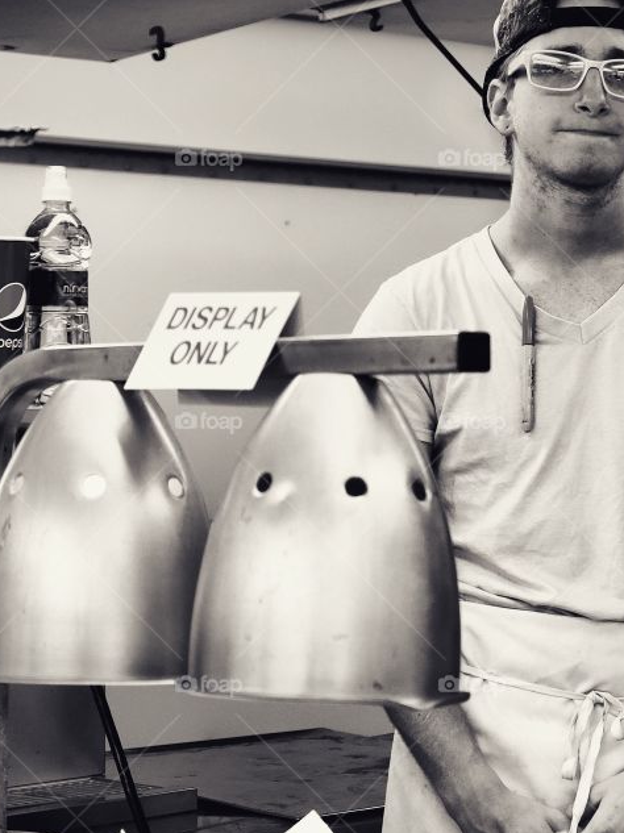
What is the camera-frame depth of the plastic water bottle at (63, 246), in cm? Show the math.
Opposite edges: (57, 166), (61, 346)
Real size parallel to the image plane ≈ 21.3 cm
Apparent size = √((61 - 57)² + (346 - 166)²) = 180 px
Focal length ≈ 1750 px
Distance = focal length · real size / apparent size = 1750 · 21.3 / 180 = 207.1 cm
